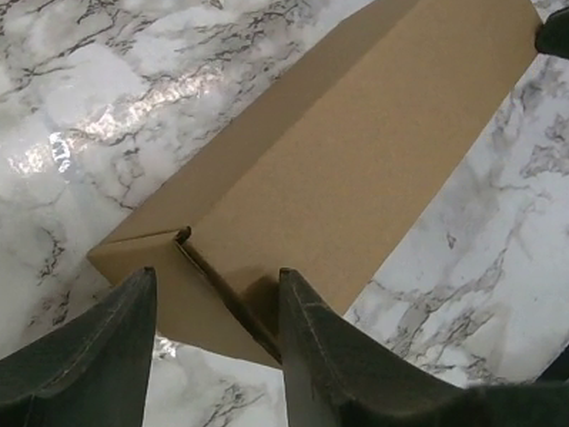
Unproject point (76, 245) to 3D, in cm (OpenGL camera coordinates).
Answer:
(-8.1, -1.2, -21.2)

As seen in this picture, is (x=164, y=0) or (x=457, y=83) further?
(x=164, y=0)

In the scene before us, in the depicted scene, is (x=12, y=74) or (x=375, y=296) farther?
(x=375, y=296)

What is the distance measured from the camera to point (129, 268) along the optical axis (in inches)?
7.32

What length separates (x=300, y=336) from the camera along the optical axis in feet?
0.34

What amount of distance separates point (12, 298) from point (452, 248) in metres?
0.23

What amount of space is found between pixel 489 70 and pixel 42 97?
0.17 metres

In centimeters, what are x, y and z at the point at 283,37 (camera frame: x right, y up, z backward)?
(-0.1, 8.7, -27.5)

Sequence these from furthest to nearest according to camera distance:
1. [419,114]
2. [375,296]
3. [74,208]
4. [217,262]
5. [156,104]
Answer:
[375,296]
[156,104]
[74,208]
[419,114]
[217,262]

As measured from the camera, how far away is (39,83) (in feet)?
0.69

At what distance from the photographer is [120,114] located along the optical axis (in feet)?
0.74

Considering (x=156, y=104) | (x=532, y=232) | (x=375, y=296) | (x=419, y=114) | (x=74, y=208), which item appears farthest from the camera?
(x=532, y=232)

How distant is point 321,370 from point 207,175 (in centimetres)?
11.0

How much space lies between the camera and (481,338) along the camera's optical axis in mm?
333

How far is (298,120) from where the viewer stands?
16.3cm

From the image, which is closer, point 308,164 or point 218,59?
point 308,164

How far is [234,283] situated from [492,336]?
24.1cm

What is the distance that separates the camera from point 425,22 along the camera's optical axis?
7.64 inches

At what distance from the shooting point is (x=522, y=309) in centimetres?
35.5

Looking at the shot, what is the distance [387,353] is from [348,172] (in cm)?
8.4

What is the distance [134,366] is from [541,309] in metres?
0.32

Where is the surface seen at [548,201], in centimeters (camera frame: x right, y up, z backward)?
(17.3, 0.8, -38.0)

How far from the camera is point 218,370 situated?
0.24 meters
